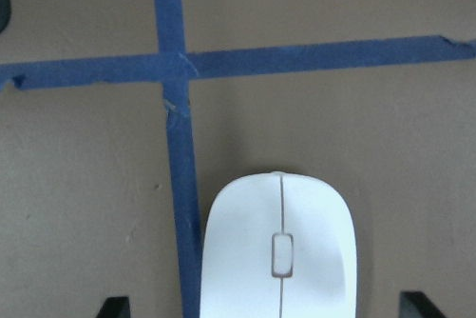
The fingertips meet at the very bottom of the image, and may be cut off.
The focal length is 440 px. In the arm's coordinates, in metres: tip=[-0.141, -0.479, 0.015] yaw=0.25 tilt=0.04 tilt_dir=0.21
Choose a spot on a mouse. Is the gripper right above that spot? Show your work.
Mouse: pixel (278, 291)
Where the gripper would land: (259, 294)
Gap right in the image ≈ 0.008 m
Gap up in the image ≈ 0.001 m
Image right, in the arm's axes = (cos(yaw), sin(yaw)) = (cos(0.25), sin(0.25)) = (0.969, 0.247)
Image up, in the arm's axes = (-sin(yaw), cos(yaw)) = (-0.247, 0.969)
Move = gap right × image right + gap up × image up = 0.008 × (0.969, 0.247) + 0.001 × (-0.247, 0.969) = (0.008, 0.003) m
New position = tip + move = (-0.141, -0.479) + (0.008, 0.003) = (-0.133, -0.476) m
Distance to move = √(0.008² + 0.003²) = 0.009 m
Lined up (within 0.02 m)? 0.009 < 0.02, so yes
